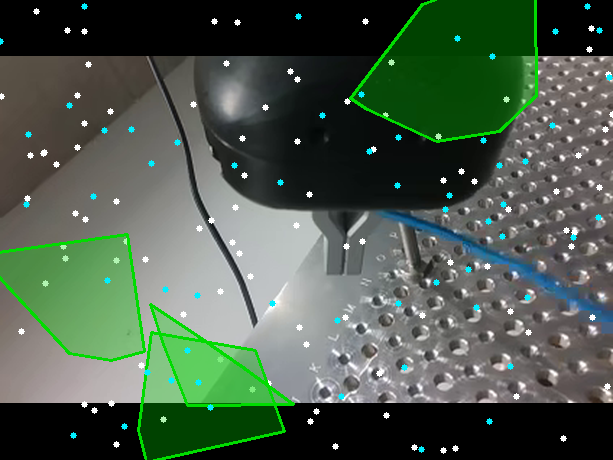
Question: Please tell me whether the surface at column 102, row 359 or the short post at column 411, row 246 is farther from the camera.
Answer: the surface at column 102, row 359

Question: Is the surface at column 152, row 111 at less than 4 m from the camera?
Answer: yes

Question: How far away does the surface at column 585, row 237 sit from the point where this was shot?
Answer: 0.239 m

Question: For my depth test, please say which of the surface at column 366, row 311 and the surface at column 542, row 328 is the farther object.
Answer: the surface at column 366, row 311

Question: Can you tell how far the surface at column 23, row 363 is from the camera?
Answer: 1.334 m

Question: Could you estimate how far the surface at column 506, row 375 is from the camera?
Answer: 0.204 m

